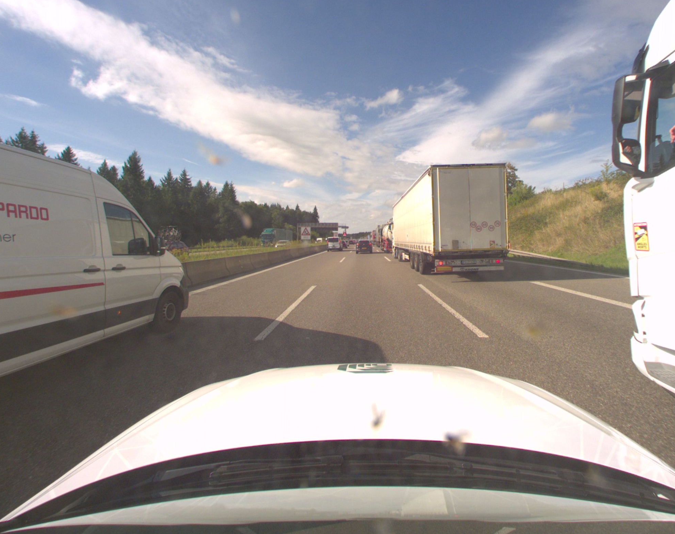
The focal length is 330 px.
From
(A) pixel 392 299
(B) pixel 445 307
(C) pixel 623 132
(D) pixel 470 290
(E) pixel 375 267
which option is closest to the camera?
(C) pixel 623 132

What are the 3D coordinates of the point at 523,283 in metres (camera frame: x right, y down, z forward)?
(6.02, 0.53, 10.32)

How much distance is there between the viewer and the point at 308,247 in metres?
39.5

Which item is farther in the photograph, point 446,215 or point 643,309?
point 446,215

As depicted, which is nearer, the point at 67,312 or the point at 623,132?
the point at 623,132

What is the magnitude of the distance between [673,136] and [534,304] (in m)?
5.58

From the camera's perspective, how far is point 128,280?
16.4ft

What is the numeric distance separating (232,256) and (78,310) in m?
13.4

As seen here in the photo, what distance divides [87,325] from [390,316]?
4628 mm

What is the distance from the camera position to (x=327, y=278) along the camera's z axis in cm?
1333

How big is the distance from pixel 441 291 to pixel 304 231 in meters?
34.8

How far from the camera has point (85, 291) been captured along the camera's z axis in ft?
14.0

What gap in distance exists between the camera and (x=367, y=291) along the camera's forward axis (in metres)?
9.65

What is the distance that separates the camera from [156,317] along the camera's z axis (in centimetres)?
560

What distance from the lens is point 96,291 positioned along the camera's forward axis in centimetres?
440

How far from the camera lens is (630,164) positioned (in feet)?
8.11

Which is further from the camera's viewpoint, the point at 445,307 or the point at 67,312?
the point at 445,307

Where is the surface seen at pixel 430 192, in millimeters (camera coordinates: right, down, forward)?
(3184, -2463, 10779)

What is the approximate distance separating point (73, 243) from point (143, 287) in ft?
4.46

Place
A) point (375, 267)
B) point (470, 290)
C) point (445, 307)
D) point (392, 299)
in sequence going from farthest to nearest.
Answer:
1. point (375, 267)
2. point (470, 290)
3. point (392, 299)
4. point (445, 307)

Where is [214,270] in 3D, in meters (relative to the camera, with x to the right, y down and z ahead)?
(-5.30, 0.12, 15.01)

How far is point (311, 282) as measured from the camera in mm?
12364

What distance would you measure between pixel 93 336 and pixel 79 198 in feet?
5.54
